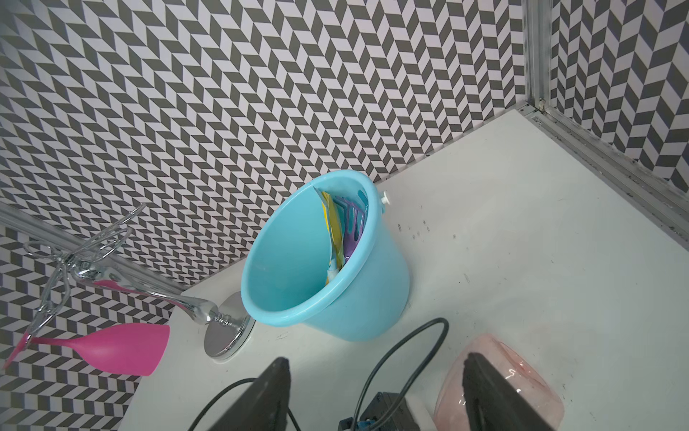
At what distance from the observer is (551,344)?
0.275 m

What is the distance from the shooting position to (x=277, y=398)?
0.079 metres

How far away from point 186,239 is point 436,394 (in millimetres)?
763

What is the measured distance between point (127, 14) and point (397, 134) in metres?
0.508

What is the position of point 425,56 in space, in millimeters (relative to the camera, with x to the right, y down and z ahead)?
(125, -305, 464)

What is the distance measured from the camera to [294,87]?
481 mm

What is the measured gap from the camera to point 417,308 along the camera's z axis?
373 mm

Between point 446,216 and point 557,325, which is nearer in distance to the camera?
point 557,325

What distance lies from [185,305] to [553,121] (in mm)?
831

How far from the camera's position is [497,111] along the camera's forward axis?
54.9 cm

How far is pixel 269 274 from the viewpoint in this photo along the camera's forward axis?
0.366 metres

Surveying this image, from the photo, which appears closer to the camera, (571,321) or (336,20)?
(571,321)

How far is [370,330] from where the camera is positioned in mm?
352

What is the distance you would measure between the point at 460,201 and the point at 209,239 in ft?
2.327

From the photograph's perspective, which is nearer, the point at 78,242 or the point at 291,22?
the point at 291,22

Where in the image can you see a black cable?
[428,358]

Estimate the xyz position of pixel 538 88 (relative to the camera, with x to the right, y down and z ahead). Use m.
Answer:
(0.365, -0.263, 0.494)

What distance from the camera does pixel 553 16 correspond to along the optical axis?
410mm
